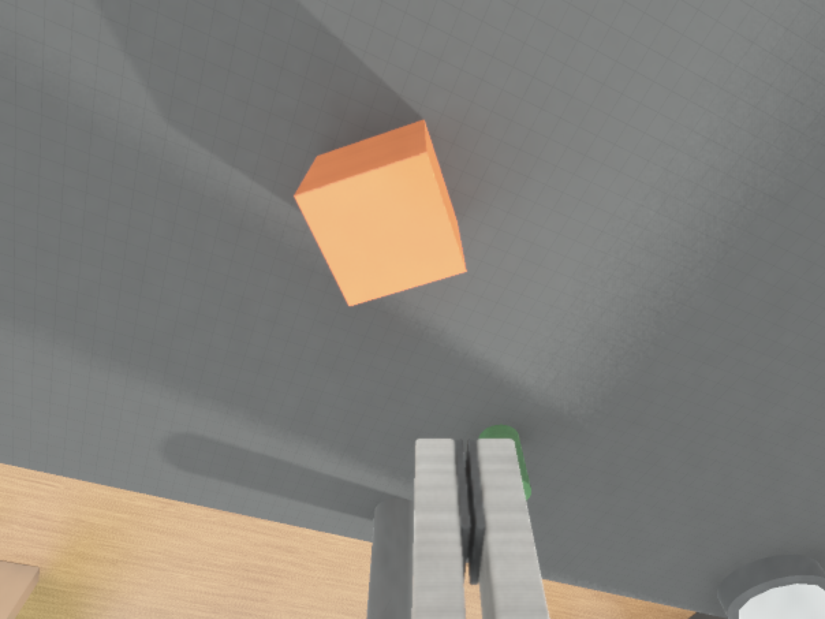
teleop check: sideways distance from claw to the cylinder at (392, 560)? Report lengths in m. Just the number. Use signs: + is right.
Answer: -0.032
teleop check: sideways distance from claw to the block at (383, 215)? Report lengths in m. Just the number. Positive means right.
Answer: -0.024
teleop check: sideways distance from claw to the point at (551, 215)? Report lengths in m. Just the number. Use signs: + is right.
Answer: 0.054
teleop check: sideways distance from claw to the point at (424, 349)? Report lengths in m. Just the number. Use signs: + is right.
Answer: -0.010
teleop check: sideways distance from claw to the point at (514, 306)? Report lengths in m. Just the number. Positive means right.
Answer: 0.040
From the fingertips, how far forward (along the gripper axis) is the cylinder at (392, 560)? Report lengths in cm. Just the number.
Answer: 10.7
